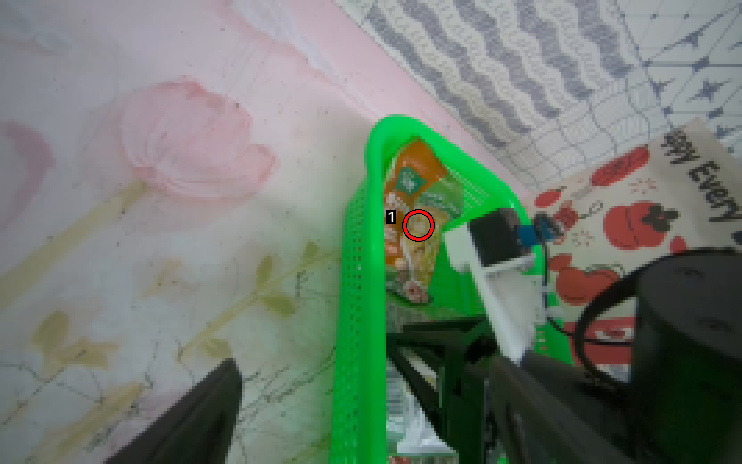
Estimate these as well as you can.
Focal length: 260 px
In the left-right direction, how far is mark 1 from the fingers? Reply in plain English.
Approximately 2.3 in right.

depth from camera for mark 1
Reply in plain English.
I'd estimate 11.5 in.

